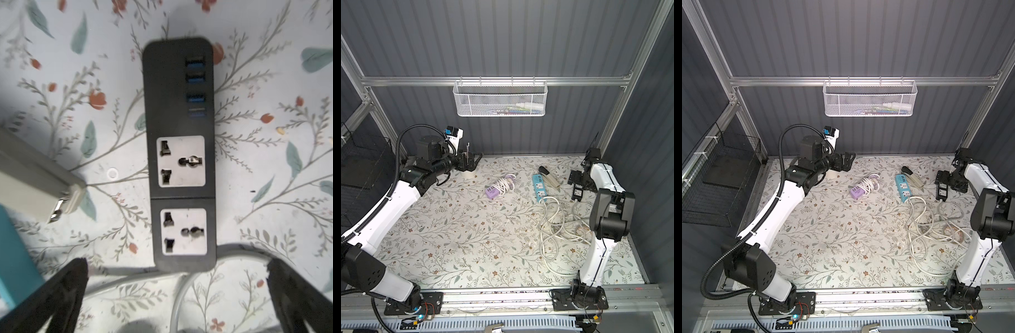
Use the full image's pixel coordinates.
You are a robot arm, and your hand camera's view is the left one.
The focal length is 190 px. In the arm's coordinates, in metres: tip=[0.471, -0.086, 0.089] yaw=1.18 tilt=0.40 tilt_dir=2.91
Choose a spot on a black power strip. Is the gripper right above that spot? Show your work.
Black power strip: pixel (181, 155)
Where the gripper would land: (184, 231)
Gap right in the image ≈ -0.003 m
Gap up in the image ≈ 0.054 m
Image right, in the arm's axes = (cos(yaw), sin(yaw)) = (cos(1.18), sin(1.18)) = (0.381, 0.925)
Image up, in the arm's axes = (-sin(yaw), cos(yaw)) = (-0.925, 0.381)
Move = gap right × image right + gap up × image up = -0.003 × (0.381, 0.925) + 0.054 × (-0.925, 0.381) = (-0.051, 0.018) m
Goal = tip + move = (0.471, -0.086) + (-0.051, 0.018) = (0.420, -0.068) m
Length of the move = √((-0.051)² + 0.018²) = 0.054 m
Lined up (within 0.02 m)? 0.054 ≥ 0.02, so no
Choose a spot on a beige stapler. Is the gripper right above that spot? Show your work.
Beige stapler: pixel (1, 160)
Where the gripper would land: (184, 231)
Gap right in the image ≈ -0.138 m
Gap up in the image ≈ 0.049 m
Image right, in the arm's axes = (cos(yaw), sin(yaw)) = (cos(1.18), sin(1.18)) = (0.381, 0.925)
Image up, in the arm's axes = (-sin(yaw), cos(yaw)) = (-0.925, 0.381)
Move = gap right × image right + gap up × image up = -0.138 × (0.381, 0.925) + 0.049 × (-0.925, 0.381) = (-0.098, -0.109) m
Goal = tip + move = (0.471, -0.086) + (-0.098, -0.109) = (0.373, -0.195) m
Length of the move = √((-0.098)² + (-0.109)²) = 0.147 m
Lined up (within 0.02 m)? 0.147 ≥ 0.02, so no
